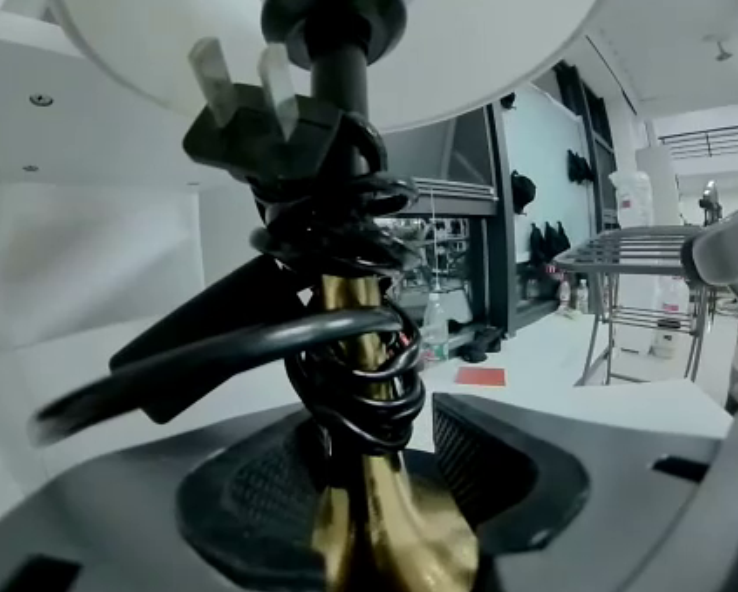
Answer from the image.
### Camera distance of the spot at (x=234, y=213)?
Approx. 301 mm

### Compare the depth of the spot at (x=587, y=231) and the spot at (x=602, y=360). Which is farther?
The spot at (x=587, y=231)

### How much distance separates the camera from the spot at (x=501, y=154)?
Approx. 1060 mm

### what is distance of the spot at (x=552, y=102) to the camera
Approx. 1490 mm

